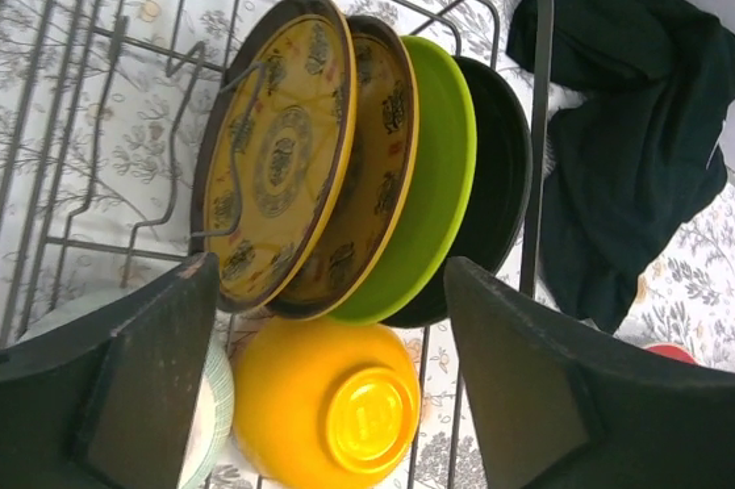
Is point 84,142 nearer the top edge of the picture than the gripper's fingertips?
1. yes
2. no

1. yes

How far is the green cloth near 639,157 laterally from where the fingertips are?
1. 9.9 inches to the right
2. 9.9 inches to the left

1. 9.9 inches to the right

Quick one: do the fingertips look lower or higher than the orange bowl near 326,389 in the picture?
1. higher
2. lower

1. higher

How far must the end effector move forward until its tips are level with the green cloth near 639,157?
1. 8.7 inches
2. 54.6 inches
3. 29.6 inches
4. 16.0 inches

1. 8.7 inches

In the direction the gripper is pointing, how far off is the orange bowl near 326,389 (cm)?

0.9 centimeters

